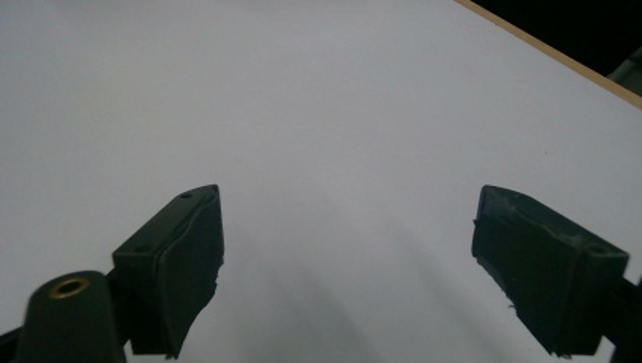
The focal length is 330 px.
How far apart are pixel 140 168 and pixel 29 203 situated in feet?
0.142

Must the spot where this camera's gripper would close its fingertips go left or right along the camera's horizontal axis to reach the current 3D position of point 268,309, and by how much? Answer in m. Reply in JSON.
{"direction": "left", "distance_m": 0.029}

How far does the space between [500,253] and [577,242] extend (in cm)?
2.1

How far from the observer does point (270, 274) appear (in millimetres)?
136

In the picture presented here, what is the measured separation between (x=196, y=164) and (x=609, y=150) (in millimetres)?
298

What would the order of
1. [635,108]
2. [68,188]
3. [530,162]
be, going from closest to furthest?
[68,188] < [530,162] < [635,108]

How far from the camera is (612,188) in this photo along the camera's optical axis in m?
0.220

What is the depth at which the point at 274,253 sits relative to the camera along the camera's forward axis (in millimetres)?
143

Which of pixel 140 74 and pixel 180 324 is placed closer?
pixel 180 324

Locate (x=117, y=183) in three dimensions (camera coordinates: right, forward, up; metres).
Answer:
(-0.093, 0.149, -0.001)

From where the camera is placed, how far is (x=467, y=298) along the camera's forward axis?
14.7 centimetres

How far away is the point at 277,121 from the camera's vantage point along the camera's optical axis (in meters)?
0.197

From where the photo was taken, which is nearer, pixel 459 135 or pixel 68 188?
pixel 68 188

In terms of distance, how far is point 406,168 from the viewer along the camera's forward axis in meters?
0.193

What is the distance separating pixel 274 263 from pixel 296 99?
116 mm

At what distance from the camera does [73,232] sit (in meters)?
0.131

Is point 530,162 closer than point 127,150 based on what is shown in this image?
No

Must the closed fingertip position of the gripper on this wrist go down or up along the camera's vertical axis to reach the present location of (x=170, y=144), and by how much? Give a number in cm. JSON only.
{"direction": "up", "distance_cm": 2.6}

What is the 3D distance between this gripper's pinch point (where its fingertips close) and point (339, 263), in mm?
45

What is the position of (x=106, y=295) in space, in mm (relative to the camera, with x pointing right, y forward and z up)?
(-36, 56, -20)

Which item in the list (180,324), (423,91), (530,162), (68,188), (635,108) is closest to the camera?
(180,324)

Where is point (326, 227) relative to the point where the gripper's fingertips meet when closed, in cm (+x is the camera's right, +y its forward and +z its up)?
(-0.6, 4.4, -1.5)

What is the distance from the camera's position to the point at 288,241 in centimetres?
14.8

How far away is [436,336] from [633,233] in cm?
15.7

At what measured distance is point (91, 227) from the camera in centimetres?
13.4

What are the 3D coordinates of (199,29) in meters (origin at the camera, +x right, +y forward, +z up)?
(-0.091, 0.247, 0.115)

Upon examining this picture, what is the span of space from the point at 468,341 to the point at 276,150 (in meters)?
0.128
